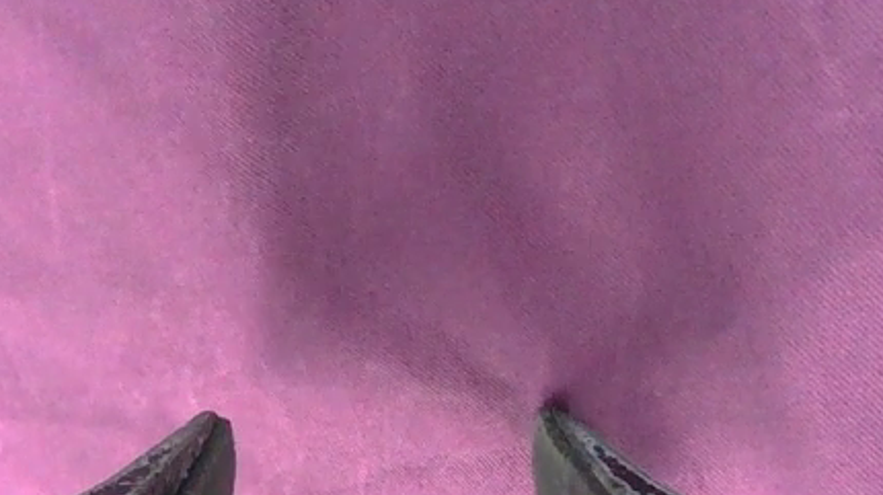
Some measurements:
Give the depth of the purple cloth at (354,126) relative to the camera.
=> It's 13.3 cm away.
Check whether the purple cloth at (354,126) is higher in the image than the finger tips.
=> Yes.
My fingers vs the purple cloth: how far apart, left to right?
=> Probably 0.4 cm left.
